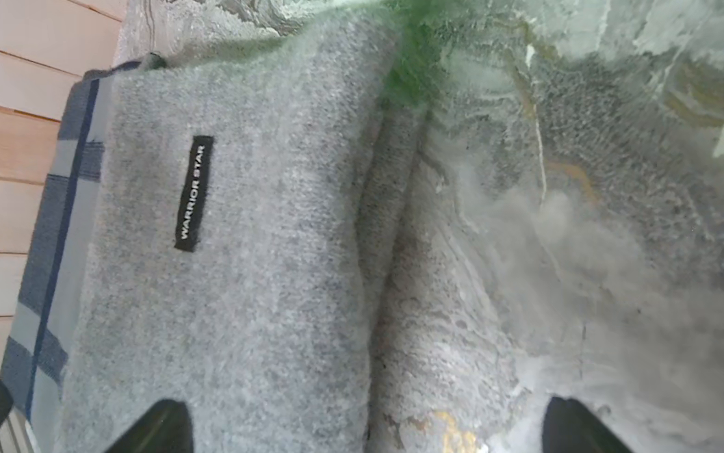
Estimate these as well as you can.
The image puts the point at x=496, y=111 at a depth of 16.0 cm.
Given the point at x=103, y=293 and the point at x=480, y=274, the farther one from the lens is the point at x=103, y=293.
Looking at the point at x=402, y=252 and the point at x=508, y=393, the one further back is the point at x=402, y=252.
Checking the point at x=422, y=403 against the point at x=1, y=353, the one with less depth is the point at x=422, y=403.
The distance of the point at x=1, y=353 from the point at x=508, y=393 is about 54.9 cm.
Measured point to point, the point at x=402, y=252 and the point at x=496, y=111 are 6.3 cm apart.
